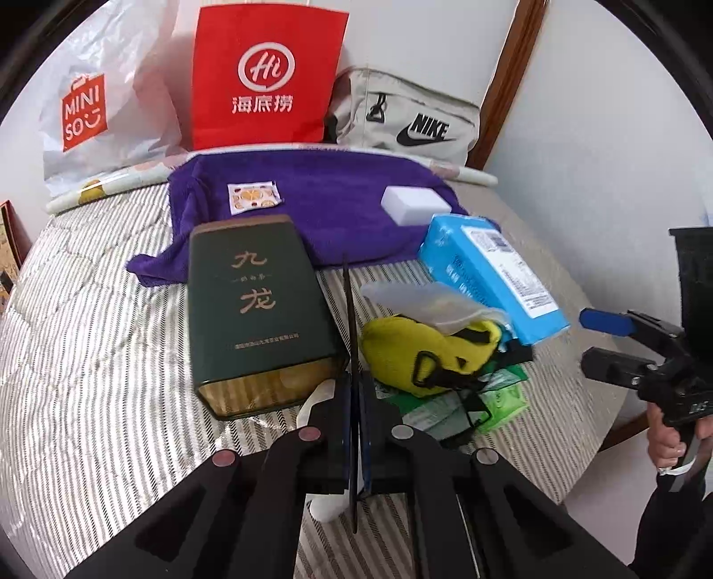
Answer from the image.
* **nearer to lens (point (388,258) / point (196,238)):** point (196,238)
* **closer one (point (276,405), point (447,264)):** point (276,405)
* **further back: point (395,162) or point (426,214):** point (395,162)
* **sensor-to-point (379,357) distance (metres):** 0.150
